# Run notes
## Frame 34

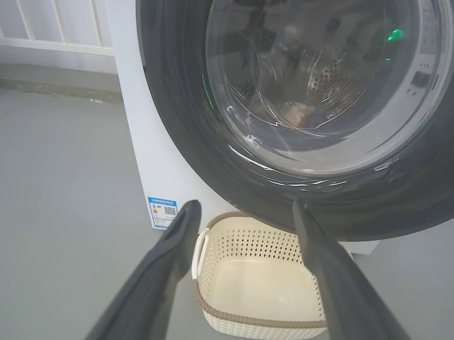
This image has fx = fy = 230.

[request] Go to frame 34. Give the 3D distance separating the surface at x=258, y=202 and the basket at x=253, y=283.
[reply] 23.7 centimetres
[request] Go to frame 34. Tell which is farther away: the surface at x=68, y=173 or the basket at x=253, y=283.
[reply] the surface at x=68, y=173
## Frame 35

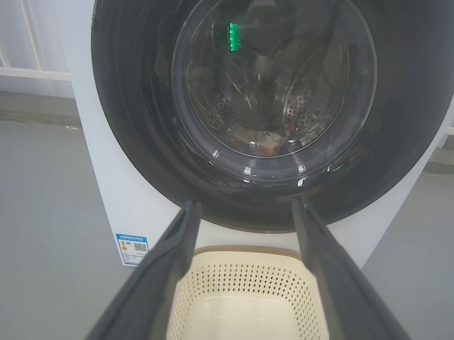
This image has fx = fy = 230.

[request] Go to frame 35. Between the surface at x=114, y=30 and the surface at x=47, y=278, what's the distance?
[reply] 55.3 centimetres
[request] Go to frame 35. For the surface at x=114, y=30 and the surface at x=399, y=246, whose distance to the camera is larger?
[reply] the surface at x=399, y=246
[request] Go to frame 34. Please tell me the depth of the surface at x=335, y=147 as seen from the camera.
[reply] 38.4 centimetres
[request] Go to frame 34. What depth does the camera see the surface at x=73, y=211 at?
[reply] 64.3 centimetres
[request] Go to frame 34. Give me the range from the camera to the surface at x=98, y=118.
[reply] 92.2 centimetres
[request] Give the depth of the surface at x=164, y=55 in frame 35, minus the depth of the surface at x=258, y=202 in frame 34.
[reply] -6.4 centimetres
